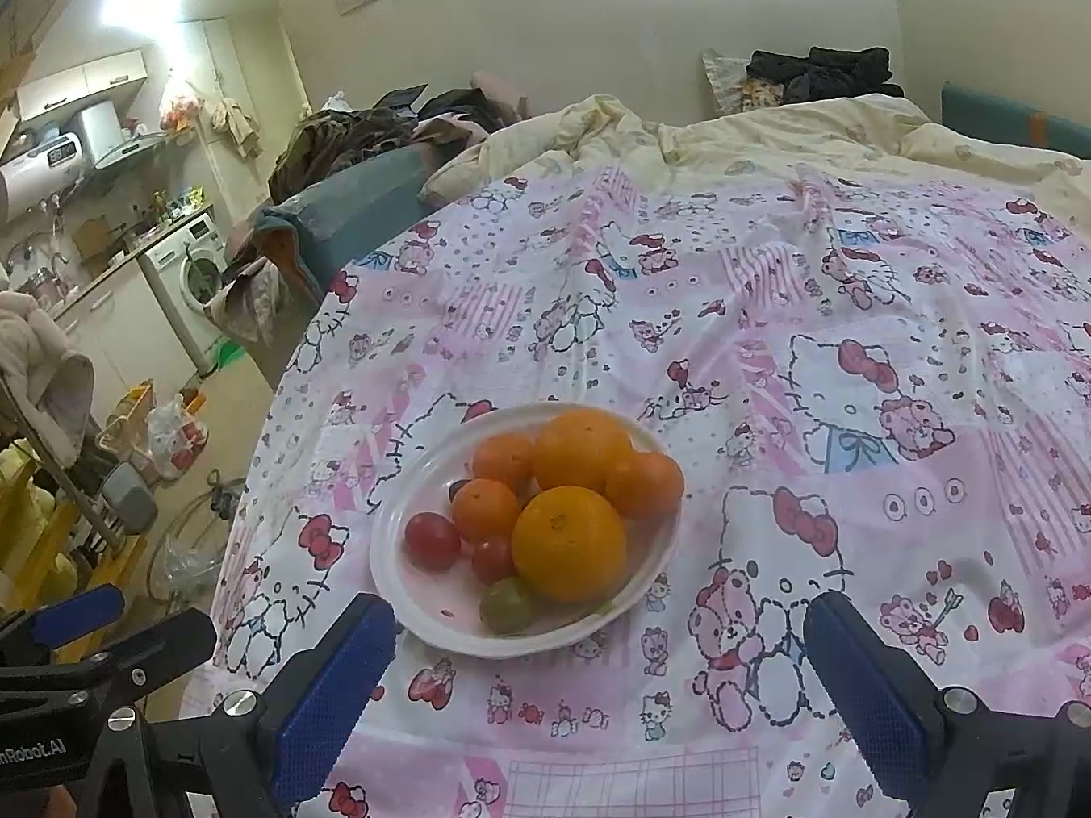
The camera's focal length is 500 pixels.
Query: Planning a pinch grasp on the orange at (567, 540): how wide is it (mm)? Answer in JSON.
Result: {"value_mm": 59}
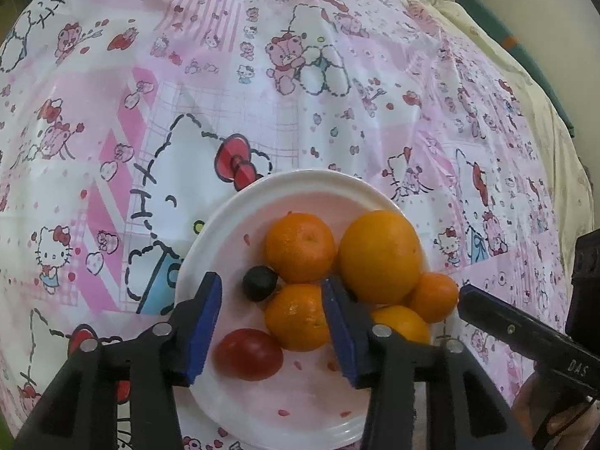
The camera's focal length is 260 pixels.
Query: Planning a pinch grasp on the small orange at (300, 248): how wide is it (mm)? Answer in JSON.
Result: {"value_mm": 44}
